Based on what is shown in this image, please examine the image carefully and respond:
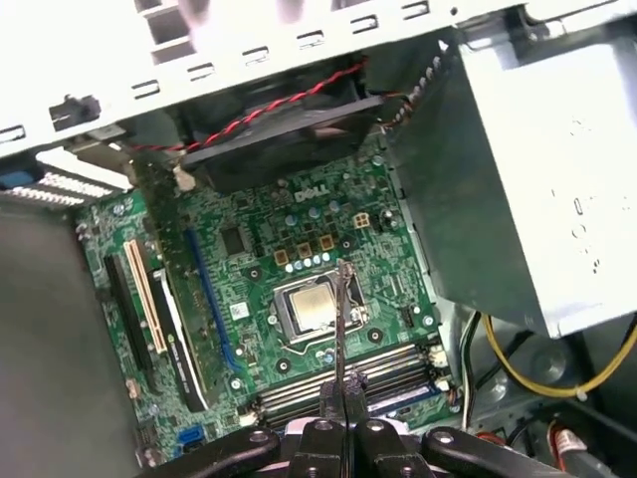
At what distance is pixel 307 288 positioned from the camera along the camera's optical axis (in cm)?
30.4

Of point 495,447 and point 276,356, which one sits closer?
point 495,447

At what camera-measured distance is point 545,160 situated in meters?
0.171

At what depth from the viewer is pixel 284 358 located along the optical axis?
30.7cm

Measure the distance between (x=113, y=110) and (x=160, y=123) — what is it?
20mm

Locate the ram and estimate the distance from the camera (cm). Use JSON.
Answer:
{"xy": [309, 393], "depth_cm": 30.6}

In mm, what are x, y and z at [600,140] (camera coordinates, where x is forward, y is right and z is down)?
(172, 125, -46)

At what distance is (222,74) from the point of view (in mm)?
151

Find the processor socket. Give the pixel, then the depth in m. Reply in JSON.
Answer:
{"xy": [310, 308], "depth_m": 0.303}

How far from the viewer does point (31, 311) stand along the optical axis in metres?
0.235

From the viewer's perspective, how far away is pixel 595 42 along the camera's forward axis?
0.564 ft

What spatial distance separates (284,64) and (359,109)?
0.119ft

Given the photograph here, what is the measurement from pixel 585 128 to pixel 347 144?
120mm

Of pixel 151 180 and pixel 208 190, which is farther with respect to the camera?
pixel 208 190

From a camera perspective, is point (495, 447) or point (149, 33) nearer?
point (495, 447)

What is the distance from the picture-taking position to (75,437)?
23.7 centimetres

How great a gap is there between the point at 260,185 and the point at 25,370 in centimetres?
18.9

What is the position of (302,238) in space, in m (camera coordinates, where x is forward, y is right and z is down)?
(0.310, -0.012, -0.005)

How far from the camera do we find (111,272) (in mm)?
295
